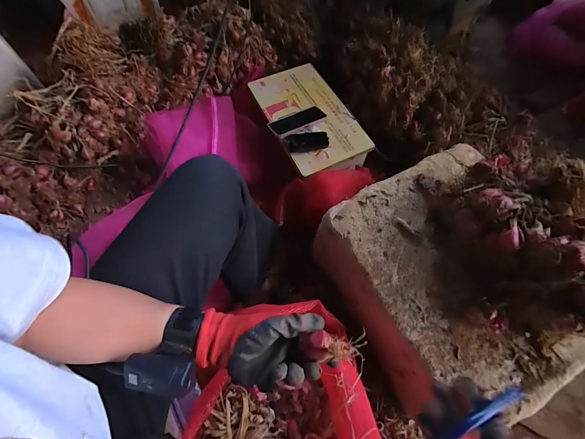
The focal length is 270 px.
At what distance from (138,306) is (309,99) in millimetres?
787

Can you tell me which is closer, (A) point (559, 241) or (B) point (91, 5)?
(A) point (559, 241)

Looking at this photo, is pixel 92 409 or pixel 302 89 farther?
pixel 302 89

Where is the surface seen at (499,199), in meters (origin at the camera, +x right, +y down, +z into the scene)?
(0.336, -0.033, 0.444)

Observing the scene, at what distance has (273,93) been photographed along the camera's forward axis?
890 mm

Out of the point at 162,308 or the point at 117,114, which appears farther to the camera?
the point at 117,114

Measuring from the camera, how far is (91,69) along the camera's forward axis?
0.825 meters

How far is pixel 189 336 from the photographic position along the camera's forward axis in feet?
1.023

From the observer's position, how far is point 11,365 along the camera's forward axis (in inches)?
8.14

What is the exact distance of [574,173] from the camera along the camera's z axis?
1.390 feet

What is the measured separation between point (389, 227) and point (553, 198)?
26.2cm

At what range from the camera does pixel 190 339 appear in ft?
1.023

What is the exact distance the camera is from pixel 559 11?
1.355m

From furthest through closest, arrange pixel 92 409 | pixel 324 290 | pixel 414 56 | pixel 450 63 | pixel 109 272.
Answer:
pixel 450 63 > pixel 414 56 > pixel 324 290 > pixel 109 272 > pixel 92 409

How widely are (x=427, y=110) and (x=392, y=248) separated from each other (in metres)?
0.613

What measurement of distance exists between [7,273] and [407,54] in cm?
99.1

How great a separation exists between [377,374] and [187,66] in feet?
3.405

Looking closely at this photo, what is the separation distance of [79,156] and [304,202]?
0.672 m

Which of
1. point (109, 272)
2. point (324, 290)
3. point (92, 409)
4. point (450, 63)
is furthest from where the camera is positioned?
point (450, 63)

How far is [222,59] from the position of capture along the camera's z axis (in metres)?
0.918

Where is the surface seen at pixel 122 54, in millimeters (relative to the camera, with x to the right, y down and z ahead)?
(-570, -551, 918)

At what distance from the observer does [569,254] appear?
0.376 meters

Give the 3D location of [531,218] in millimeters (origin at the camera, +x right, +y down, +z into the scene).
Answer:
(385, -1, 441)
